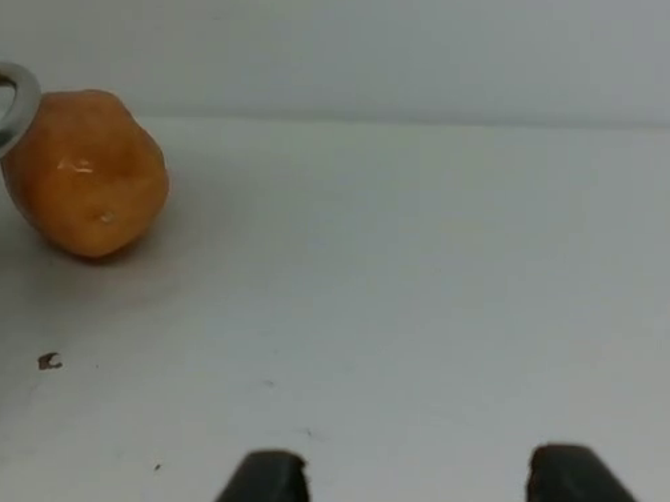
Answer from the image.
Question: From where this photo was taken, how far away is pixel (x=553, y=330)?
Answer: 435 mm

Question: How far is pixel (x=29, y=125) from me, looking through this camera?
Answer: 422 mm

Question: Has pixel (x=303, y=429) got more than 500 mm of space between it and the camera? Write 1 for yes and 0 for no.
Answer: 0

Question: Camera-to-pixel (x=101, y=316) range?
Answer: 458 mm

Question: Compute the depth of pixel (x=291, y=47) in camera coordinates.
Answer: 592 mm

